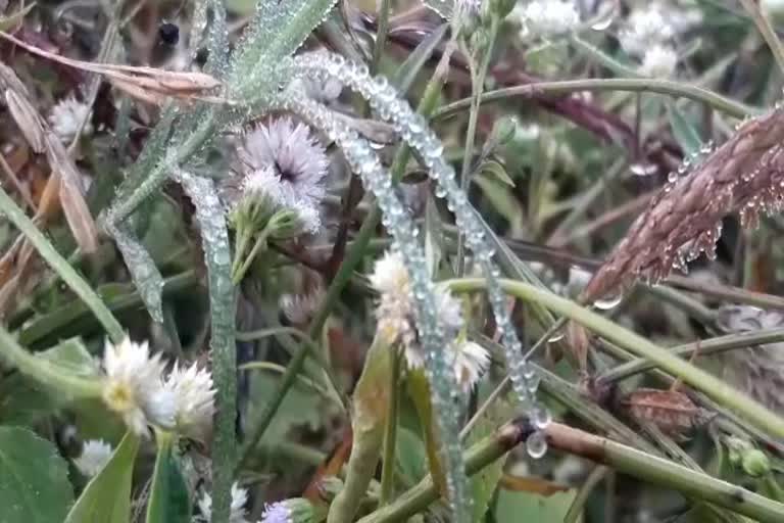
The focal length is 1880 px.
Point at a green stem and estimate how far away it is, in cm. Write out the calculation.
Pixel: (343, 273)
Edge pixels: (242, 463), (447, 52)
Size in the image = √((447 − 242)² + (463 − 52)²) = 459 px
Real size ≈ 5.8 cm
Distance from the camera = focal length × real size / size in the image = 1880 × 5.8 / 459 = 23.8 cm
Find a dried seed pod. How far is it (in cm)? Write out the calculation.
Pixel: (665, 410)
Edge pixels: (621, 399), (709, 420)
Size in the image = √((709 − 621)² + (420 − 399)²) = 90 px
Real size ≈ 1.1 cm
Distance from the camera = focal length × real size / size in the image = 1880 × 1.1 / 90 = 23.0 cm
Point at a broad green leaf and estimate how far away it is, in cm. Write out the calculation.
Pixel: (532, 506)
Edge pixels: (494, 508), (571, 505)
Size in the image = √((571 − 494)² + (508 − 505)²) = 77 px
Real size ≈ 1.0 cm
Distance from the camera = focal length × real size / size in the image = 1880 × 1.0 / 77 = 24.4 cm
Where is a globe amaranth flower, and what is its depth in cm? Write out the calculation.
Pixel: (405, 308)
Edge pixels: (379, 259), (424, 364)
Size in the image = √((424 − 379)² + (364 − 259)²) = 114 px
Real size ≈ 1.2 cm
Distance from the camera = focal length × real size / size in the image = 1880 × 1.2 / 114 = 19.8 cm
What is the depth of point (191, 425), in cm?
20.9
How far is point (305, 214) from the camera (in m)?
0.237
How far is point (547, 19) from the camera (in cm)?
31.6
